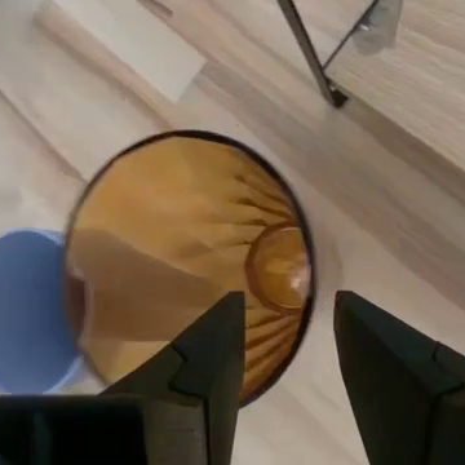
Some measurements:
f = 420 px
Prompt: Tell me how much farther the gripper must advance to line up with the blue cup at column 22, row 349.
Response: 8.1 centimetres

Prompt: Is the blue cup at column 22, row 349 to your left, gripper-wise? Answer yes or no.
Response: Yes

Prompt: Looking through the gripper camera, what's the vertical distance between the gripper's aim line and the blue cup at column 22, row 349?
Response: Down 7.2 centimetres

